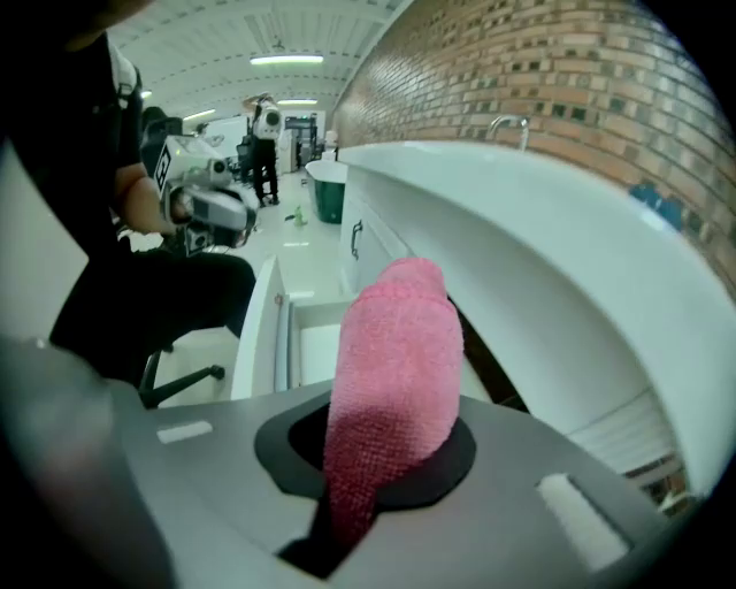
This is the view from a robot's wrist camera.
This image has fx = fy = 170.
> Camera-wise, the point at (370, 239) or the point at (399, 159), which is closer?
the point at (399, 159)
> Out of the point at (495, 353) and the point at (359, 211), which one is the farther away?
the point at (359, 211)
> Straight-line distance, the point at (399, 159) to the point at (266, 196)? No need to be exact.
around 3.17 metres
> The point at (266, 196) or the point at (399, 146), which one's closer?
the point at (399, 146)
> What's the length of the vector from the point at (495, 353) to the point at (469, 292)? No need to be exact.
around 0.07 metres
